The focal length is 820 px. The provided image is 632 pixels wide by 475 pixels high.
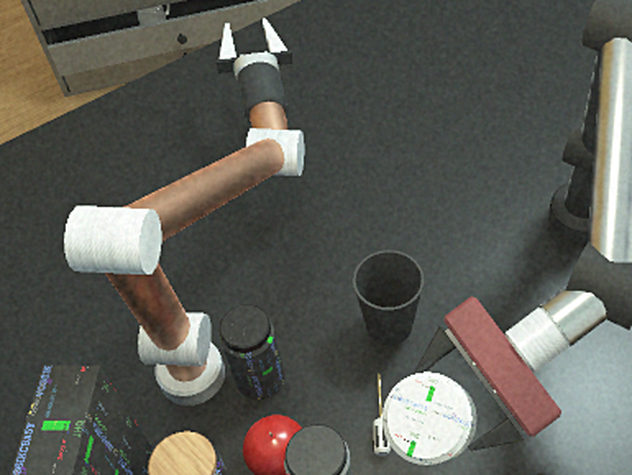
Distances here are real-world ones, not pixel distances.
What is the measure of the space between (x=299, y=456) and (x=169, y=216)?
0.897 ft

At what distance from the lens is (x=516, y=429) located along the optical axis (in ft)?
2.603

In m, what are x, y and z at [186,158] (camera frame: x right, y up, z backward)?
(-0.192, 0.118, -1.279)

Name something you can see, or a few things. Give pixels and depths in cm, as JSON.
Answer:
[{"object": "jar", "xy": [251, 352], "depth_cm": 93.9}, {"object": "cup", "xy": [388, 288], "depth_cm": 106.3}]

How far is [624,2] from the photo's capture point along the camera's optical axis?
2.633ft

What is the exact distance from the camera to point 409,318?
1.006 m

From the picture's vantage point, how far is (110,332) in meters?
1.110

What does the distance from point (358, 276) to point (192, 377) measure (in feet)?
0.755

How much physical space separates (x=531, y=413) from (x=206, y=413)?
42.5 cm

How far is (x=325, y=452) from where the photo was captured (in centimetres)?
84.6

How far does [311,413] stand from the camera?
1.017 meters

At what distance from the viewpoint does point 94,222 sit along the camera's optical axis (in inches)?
29.91

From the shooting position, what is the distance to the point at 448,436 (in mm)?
764

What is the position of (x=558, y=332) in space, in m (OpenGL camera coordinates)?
(0.239, -0.095, -0.787)
